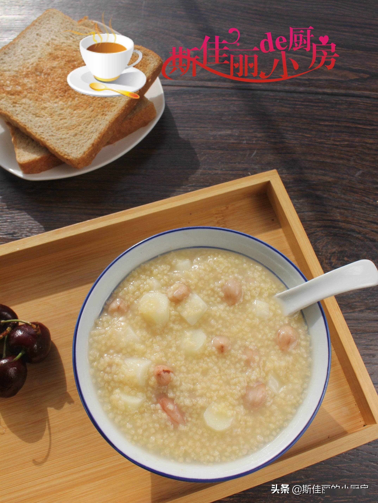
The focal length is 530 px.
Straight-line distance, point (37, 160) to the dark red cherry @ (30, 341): 14 cm.
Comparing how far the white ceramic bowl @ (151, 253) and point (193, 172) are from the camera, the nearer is the white ceramic bowl @ (151, 253).
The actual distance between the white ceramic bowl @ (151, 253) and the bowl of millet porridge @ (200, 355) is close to 7 cm.
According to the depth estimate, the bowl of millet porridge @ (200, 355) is 32 cm from the camera.
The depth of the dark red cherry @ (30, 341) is 32 cm.
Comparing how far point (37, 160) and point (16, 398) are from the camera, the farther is point (37, 160).
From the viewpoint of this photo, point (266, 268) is 34 cm away.
